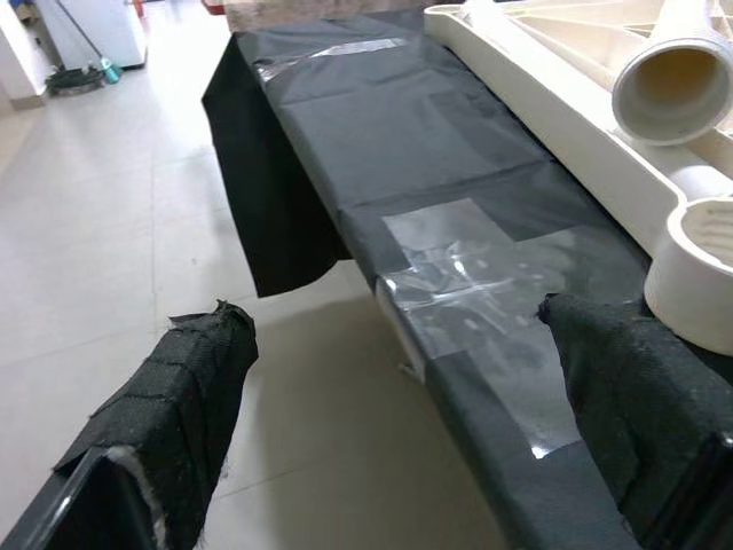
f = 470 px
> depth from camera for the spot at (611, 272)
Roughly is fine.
I'd estimate 21 cm.
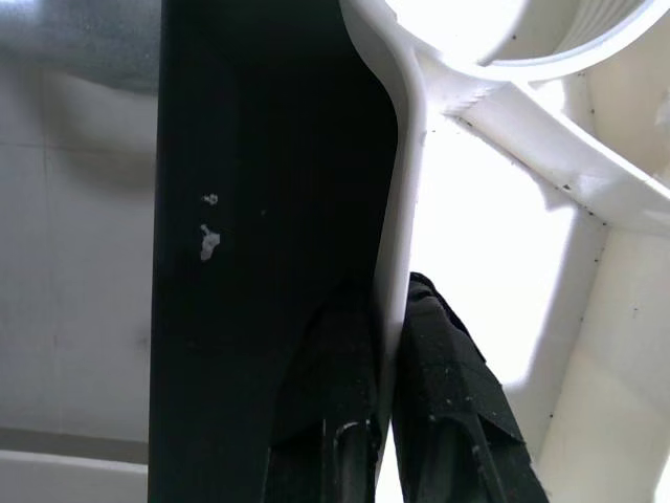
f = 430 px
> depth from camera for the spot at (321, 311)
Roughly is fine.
I'd estimate 8 cm.
